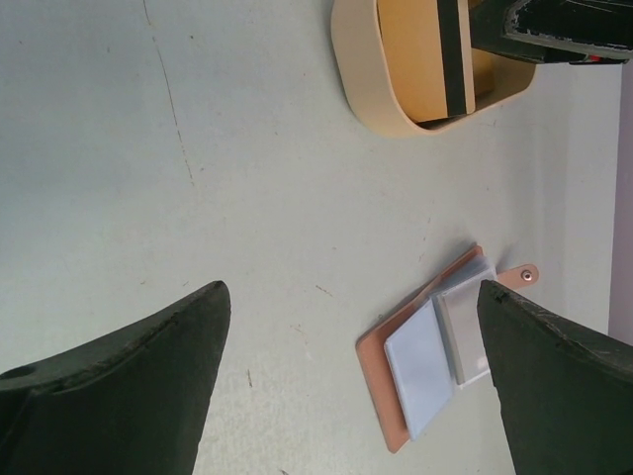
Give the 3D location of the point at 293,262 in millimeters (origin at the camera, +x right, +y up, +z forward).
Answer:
(-13, -15, 251)

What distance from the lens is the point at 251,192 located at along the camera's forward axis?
0.23 meters

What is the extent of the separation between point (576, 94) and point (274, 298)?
46.5 cm

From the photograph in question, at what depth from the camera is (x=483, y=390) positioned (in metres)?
0.40

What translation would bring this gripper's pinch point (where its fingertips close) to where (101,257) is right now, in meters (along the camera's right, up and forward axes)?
(-0.105, 0.010, 0.042)

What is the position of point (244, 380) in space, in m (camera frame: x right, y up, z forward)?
(-0.039, -0.079, 0.238)

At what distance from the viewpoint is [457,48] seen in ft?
0.83

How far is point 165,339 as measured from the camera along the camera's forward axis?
0.10 m

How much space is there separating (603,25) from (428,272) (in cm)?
19.7

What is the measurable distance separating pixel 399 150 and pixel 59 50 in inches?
7.94

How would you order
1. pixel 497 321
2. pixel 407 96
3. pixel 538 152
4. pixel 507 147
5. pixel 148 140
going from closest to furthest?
pixel 497 321, pixel 148 140, pixel 407 96, pixel 507 147, pixel 538 152

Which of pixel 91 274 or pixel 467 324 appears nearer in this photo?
pixel 91 274

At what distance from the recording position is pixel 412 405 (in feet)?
1.02

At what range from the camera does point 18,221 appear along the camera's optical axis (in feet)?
0.57

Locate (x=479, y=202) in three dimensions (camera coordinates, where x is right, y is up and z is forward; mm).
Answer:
(146, 32, 369)

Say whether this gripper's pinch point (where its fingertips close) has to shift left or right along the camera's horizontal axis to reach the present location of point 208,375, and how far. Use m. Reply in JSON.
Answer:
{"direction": "left", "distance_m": 0.045}

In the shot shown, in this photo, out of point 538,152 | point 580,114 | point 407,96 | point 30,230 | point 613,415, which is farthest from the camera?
point 580,114

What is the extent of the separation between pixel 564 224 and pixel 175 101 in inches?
18.49

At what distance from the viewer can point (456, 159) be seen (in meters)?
0.34

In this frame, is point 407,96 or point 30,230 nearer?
point 30,230

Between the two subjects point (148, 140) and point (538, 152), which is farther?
point (538, 152)

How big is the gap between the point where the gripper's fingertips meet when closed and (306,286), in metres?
0.11

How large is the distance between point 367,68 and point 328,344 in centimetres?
16.9

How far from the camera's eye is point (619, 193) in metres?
0.65

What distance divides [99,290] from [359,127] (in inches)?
6.88

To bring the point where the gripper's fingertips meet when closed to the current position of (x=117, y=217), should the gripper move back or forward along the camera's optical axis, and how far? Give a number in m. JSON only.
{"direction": "forward", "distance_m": 0.045}

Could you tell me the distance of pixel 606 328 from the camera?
24.59 inches
